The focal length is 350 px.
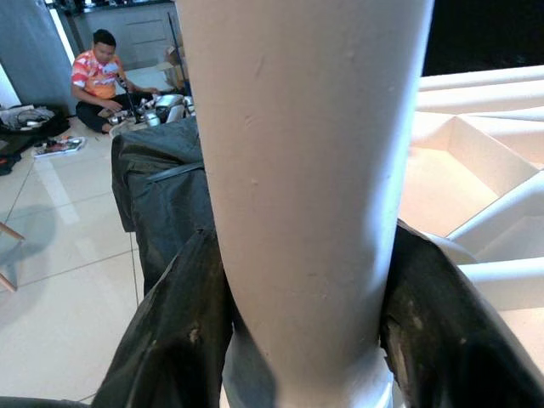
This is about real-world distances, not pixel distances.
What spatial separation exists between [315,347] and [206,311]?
2.3 centimetres

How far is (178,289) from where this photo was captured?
0.06m

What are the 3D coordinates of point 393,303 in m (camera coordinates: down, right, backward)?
(0.020, 0.024, -0.067)

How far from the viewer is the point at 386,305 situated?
0.07 m

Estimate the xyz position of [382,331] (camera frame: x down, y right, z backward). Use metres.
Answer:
(0.028, 0.024, -0.073)

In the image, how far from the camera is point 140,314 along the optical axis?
0.06m

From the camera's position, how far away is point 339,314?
6.4 centimetres

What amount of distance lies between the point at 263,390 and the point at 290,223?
0.05m

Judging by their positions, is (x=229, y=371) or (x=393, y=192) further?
(x=229, y=371)

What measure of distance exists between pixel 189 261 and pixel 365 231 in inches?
1.37

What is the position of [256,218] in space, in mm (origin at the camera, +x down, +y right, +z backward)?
(3, -2, -57)

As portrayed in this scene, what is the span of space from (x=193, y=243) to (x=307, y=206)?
0.03m

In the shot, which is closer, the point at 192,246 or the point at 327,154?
the point at 327,154

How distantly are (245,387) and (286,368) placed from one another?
16 mm

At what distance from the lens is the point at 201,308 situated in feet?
0.20

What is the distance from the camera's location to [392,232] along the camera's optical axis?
0.06 meters

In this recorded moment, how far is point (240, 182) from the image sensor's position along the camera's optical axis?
0.184 feet

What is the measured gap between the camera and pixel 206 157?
2.38 inches

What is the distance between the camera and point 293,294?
0.06 m

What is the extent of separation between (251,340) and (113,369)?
2.6cm
